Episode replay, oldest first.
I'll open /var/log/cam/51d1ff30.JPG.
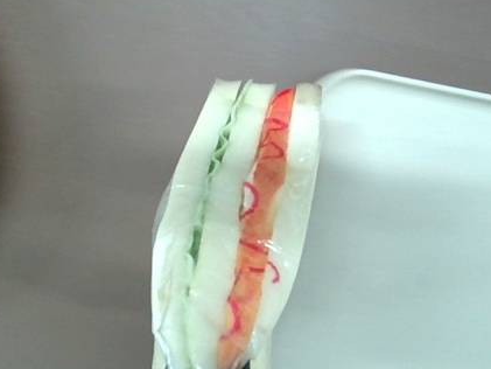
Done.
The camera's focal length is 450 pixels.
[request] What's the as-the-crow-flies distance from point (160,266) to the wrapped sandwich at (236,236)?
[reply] 2.5 centimetres
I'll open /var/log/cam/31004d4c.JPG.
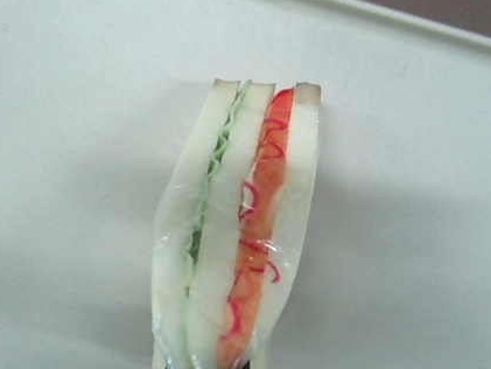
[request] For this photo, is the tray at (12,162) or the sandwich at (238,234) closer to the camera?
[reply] the sandwich
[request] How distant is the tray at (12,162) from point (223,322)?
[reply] 15.4 centimetres
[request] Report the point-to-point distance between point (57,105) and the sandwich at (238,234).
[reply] 13.0 centimetres
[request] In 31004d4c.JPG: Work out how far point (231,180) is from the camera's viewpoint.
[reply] 14.8 centimetres
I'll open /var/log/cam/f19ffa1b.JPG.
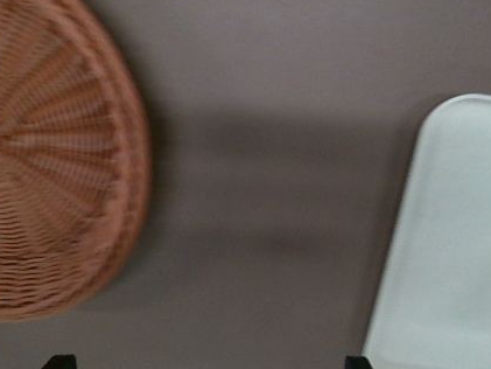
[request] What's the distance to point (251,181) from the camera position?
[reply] 37.3 centimetres
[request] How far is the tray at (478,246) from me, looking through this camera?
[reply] 37.1 centimetres
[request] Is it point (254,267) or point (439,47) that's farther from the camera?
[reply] point (254,267)
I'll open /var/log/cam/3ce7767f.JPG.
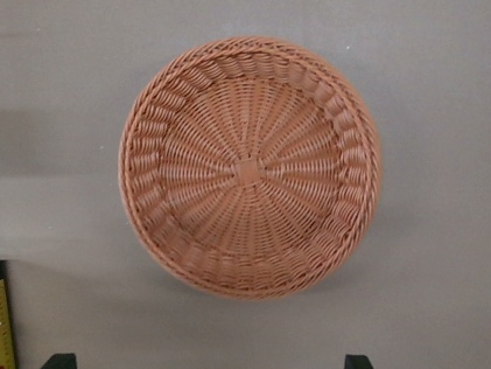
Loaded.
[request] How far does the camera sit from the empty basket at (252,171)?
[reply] 54.7 centimetres
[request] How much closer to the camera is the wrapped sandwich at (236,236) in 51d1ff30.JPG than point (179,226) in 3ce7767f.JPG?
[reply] 42.4 centimetres
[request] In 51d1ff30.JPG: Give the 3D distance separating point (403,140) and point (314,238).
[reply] 8.5 centimetres
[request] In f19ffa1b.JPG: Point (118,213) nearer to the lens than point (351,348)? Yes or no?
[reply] yes
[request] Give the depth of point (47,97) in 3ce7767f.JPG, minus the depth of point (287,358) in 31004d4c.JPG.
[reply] 31.5 centimetres
